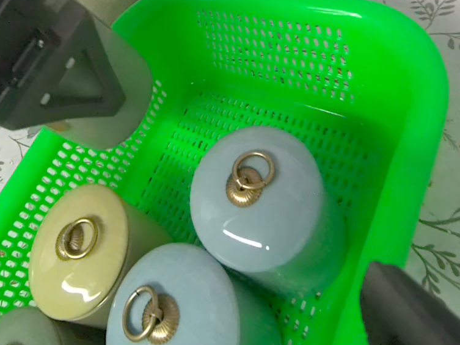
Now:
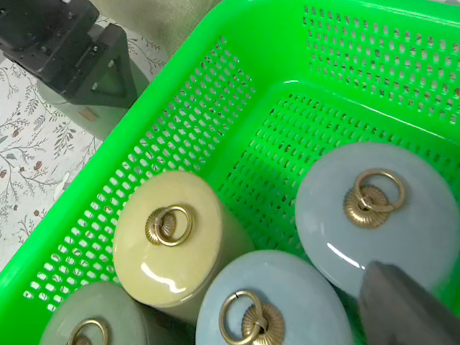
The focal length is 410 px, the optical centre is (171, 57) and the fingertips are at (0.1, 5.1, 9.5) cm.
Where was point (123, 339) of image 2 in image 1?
out of view
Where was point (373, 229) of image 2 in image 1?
[250, 206]
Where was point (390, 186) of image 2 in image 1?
[262, 164]
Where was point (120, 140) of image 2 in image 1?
[31, 164]
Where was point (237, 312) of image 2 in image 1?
[139, 308]
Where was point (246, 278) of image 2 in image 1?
[146, 275]
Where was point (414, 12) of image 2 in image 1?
[287, 2]
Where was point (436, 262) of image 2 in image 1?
[306, 226]
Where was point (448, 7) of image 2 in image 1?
out of view
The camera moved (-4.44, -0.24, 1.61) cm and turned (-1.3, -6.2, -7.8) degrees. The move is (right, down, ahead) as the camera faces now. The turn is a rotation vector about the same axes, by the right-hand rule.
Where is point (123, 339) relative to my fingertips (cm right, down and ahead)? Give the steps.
In image 1: out of view, so can't triangulate
Depth ≈ 23.6 cm
Right of the camera ≈ -2.8 cm
Down from the camera ≈ 15.2 cm
From the fingertips = (right, down, depth) − fingertips = (-2.8, 15.2, 23.6) − (0.1, 5.1, 9.5) = (-2.9, 10.1, 14.1) cm
Would the fingertips close on that exact spot? no
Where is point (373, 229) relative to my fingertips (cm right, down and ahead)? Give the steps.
In image 1: (250, 206)
Lens distortion: small
Corrected for the turn = (250, 206) rotated by (1.3, 6.2, 7.8) degrees = (275, 212)
Parallax in x = 275 − 373 = -98 px
Pixels from centre = 275 − 171 = 104 px
Depth = (focal length × move right − pixels from centre × move ahead) ÷ parallax = (410 × (-4.44) − 104 × 1.61) ÷ (-98) = (-1820.4 − 167.44) ÷ (-98) = -1987.84 ÷ (-98) = 20.3 cm
Right of the camera ≈ 10.0 cm
Down from the camera ≈ 7.9 cm
From the fingertips = (right, down, depth) − fingertips = (10.0, 7.9, 20.3) − (0.1, 5.1, 9.5) = (9.9, 2.8, 10.8) cm
Would the fingertips close on that exact spot? no
